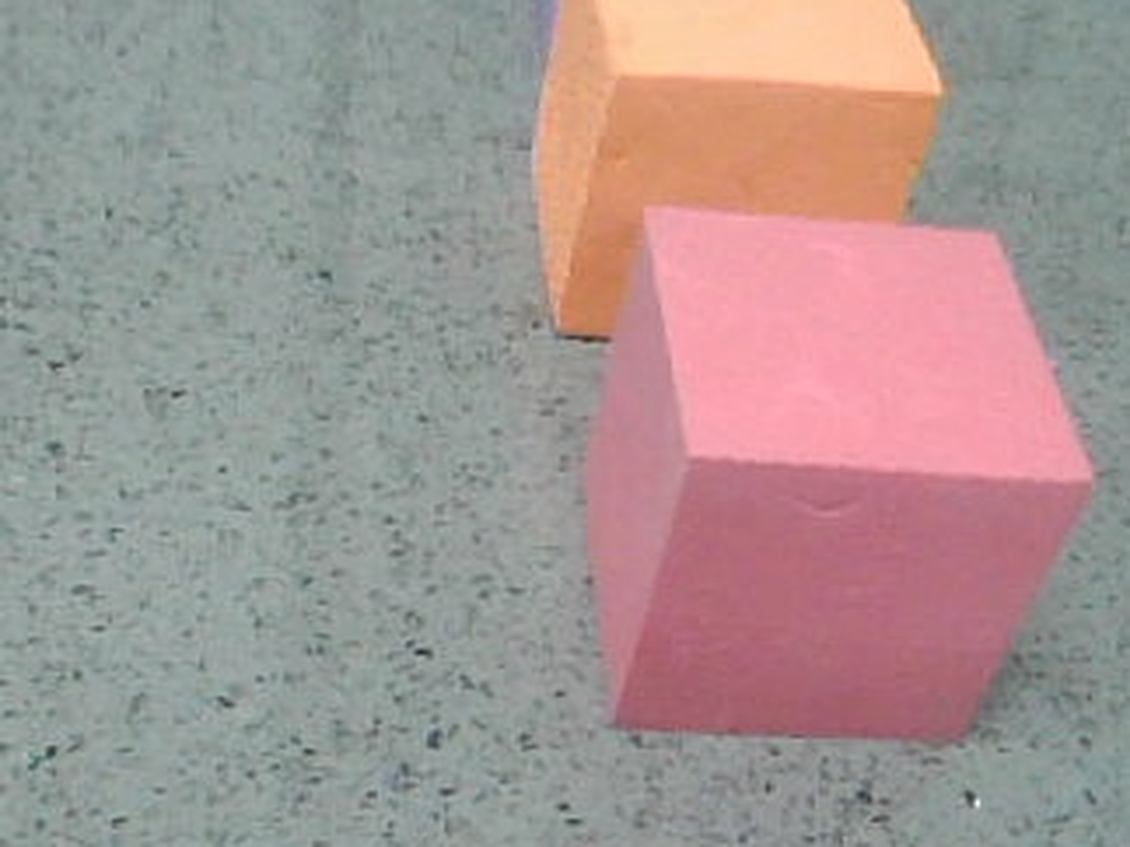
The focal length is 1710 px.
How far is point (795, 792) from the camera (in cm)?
27.5
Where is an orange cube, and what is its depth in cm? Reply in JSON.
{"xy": [736, 64], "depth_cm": 30.8}
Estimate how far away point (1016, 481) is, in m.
0.242
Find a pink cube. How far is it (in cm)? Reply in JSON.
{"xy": [837, 470], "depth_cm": 23.9}
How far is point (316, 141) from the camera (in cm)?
38.0
